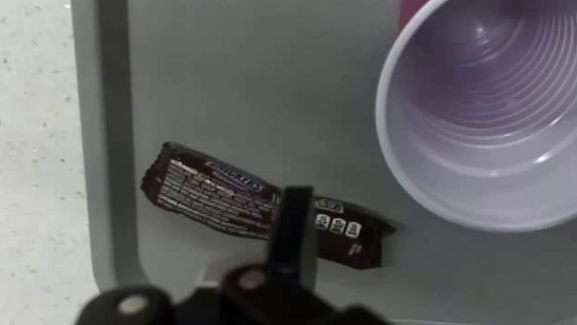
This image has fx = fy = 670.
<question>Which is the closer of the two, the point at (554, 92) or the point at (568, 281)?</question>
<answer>point at (554, 92)</answer>
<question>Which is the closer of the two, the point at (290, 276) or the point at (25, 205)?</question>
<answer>point at (290, 276)</answer>
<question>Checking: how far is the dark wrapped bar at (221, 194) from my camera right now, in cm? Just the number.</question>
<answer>33.4</answer>
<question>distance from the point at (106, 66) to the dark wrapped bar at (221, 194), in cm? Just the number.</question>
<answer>8.0</answer>
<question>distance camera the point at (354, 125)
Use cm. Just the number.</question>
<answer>34.0</answer>
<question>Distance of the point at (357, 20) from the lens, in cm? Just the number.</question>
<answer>31.4</answer>
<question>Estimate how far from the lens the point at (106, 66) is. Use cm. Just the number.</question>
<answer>32.6</answer>
